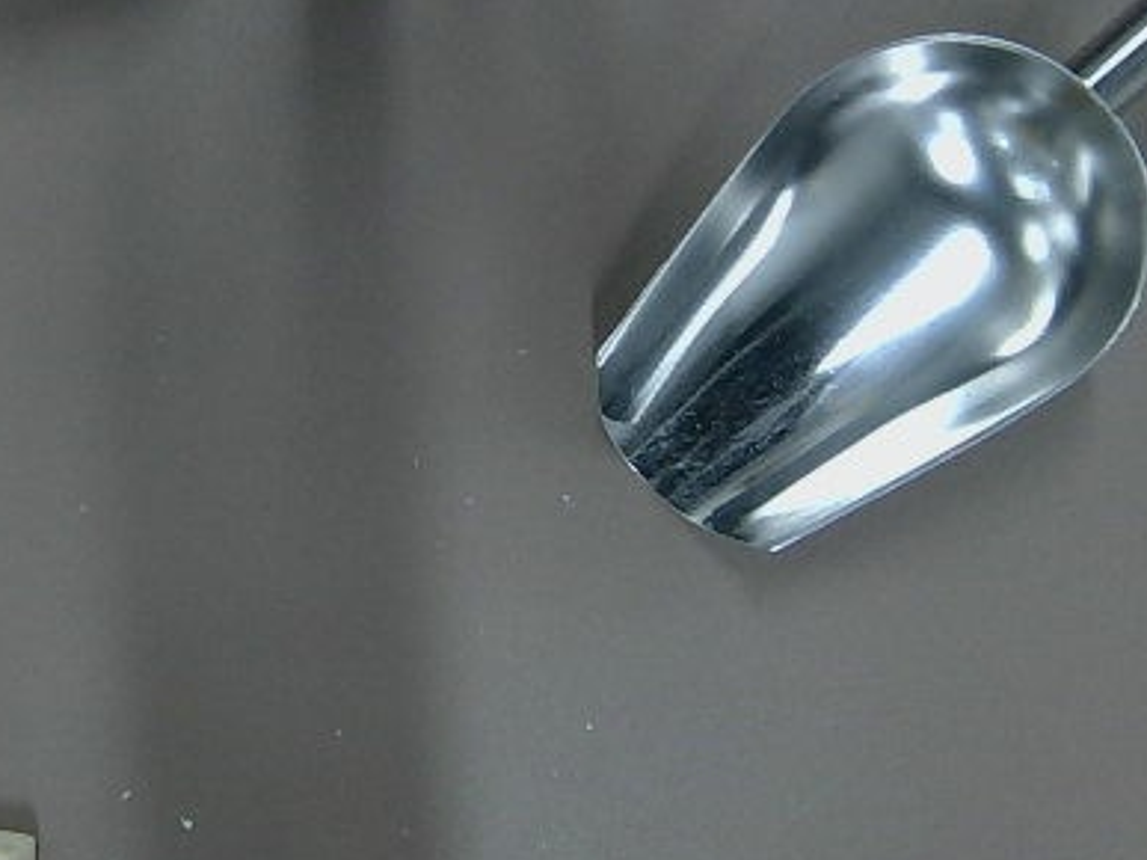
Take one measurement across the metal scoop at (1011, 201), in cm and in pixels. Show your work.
Real span ≈ 9.0 cm
Endpoints: (917, 39), (1100, 354)
Span in pixels = √((1100 − 917)² + (354 − 39)²) = 364 px
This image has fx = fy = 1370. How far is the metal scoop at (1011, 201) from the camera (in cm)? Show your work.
Depth = focal length × real span / span in pixels = 1370 × 9.0 / 364 = 33.9 cm
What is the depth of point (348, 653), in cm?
38.9
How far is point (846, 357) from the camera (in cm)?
36.0
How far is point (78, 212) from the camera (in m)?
0.405
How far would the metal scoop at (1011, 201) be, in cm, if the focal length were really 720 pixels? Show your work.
Depth = focal length × real span / span in pixels = 720 × 9.0 / 364 = 17.8 cm
